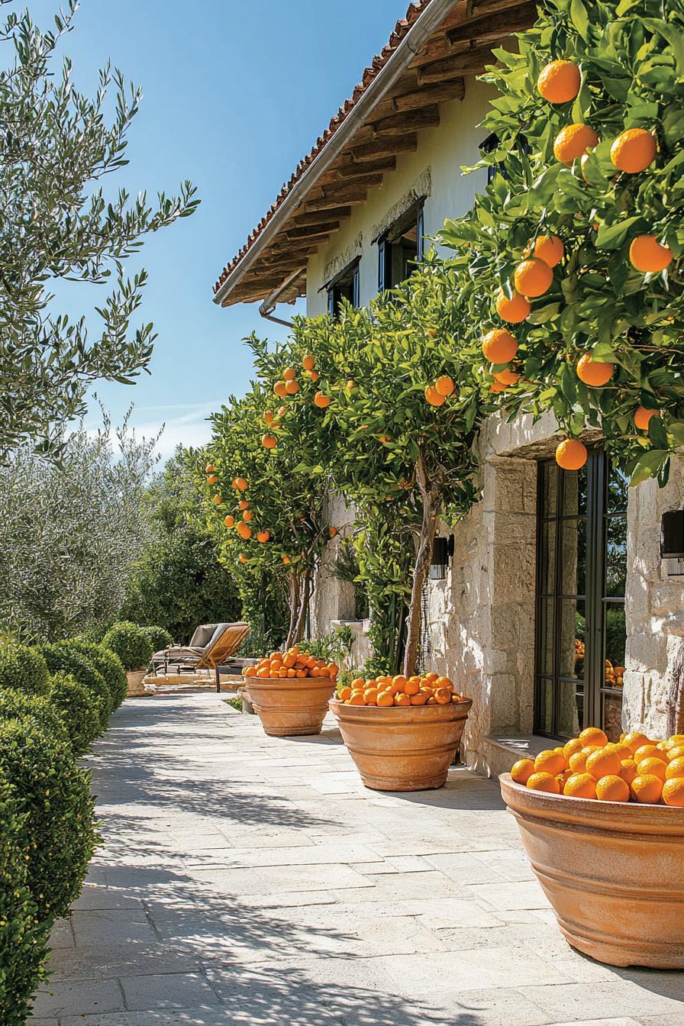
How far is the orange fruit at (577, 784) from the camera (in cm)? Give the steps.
Opposite edges: (563, 786), (595, 786)
Actual size ~ 11.2 cm
Size in the image = 595 - 563 = 32 px
Focal length ~ 950 px
Distance = focal length * actual size / size in the image = 950 * 11.2 / 32 = 332.5 cm
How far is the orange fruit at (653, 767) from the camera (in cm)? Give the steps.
Opposite edges: (637, 767), (665, 773)
Actual size ~ 10.1 cm
Size in the image = sqrt((665 - 637)**2 + (773 - 767)**2) = 29 px
Distance = focal length * actual size / size in the image = 950 * 10.1 / 29 = 330.9 cm
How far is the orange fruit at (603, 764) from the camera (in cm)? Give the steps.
Opposite edges: (585, 763), (620, 763)
Actual size ~ 12.5 cm
Size in the image = 620 - 585 = 35 px
Distance = focal length * actual size / size in the image = 950 * 12.5 / 35 = 339.3 cm
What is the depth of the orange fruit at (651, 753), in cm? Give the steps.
Opposite edges: (633, 756), (665, 753)
Actual size ~ 11.5 cm
Size in the image = sqrt((665 - 633)**2 + (756 - 753)**2) = 32 px
Distance = focal length * actual size / size in the image = 950 * 11.5 / 32 = 341.4 cm
